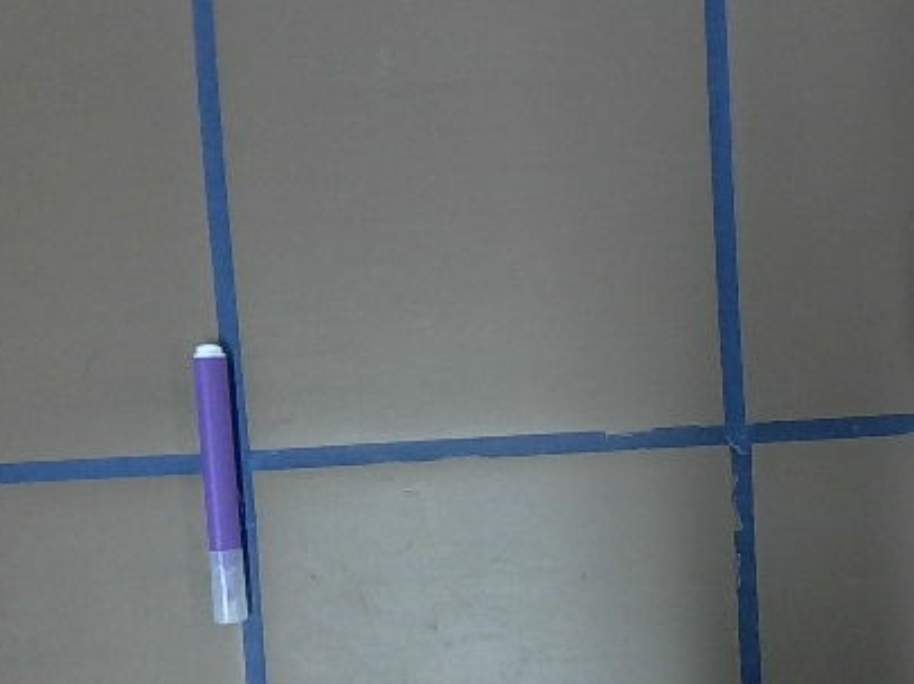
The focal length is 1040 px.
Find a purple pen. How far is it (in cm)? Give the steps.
Pixel: (210, 365)
Edges: (209, 344), (231, 622)
Size in pixels = √((231 - 209)² + (622 - 344)²) = 279 px
Real size ≈ 13.4 cm
Depth = focal length × real size / size in pixels = 1040 × 13.4 / 279 = 49.9 cm
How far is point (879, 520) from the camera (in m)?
0.499
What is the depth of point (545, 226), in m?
0.494
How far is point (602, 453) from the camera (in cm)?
50.0
